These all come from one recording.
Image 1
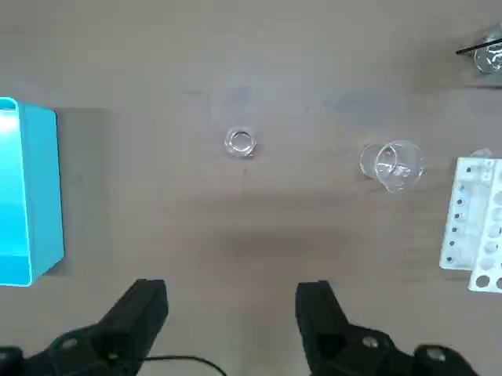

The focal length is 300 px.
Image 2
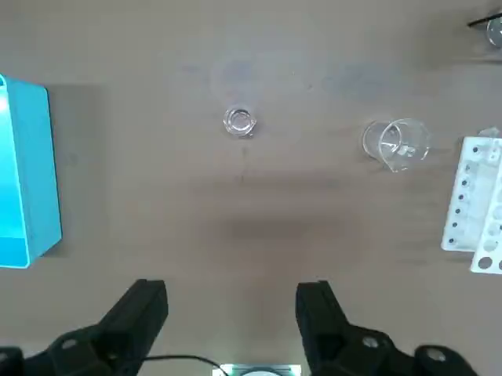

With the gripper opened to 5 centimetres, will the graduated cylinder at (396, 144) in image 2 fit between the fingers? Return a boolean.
False
